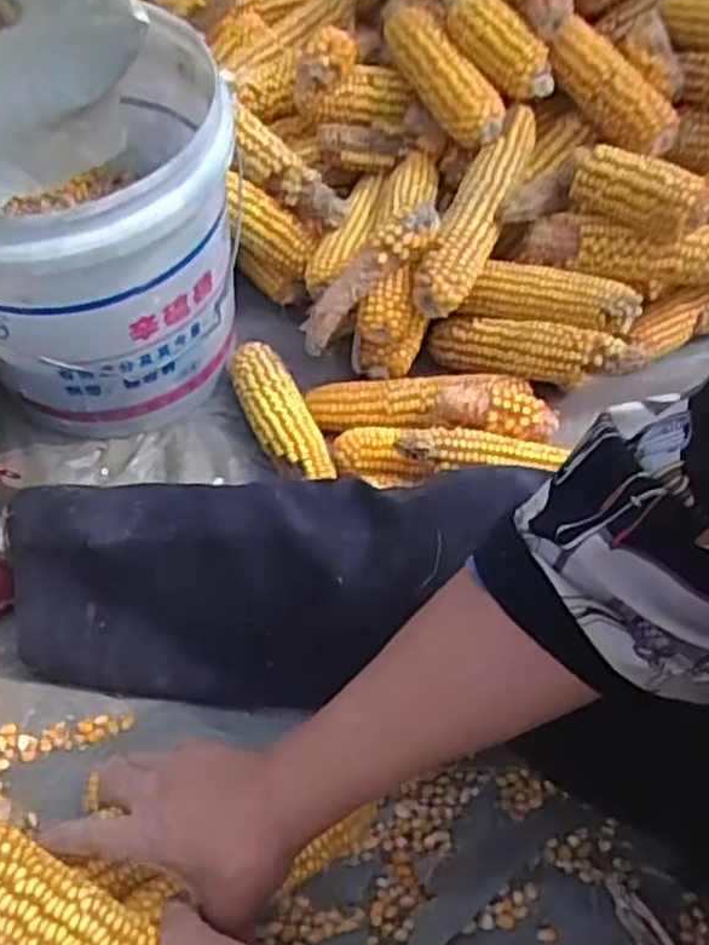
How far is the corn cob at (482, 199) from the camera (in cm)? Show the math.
Edges: (530, 108), (426, 318)
True size ~ 20.3 cm
Apparent size = sqrt((530 - 426)**2 + (318 - 108)**2) = 234 px
Focal length ~ 850 px
Distance from the camera = focal length * true size / apparent size = 850 * 20.3 / 234 = 73.7 cm
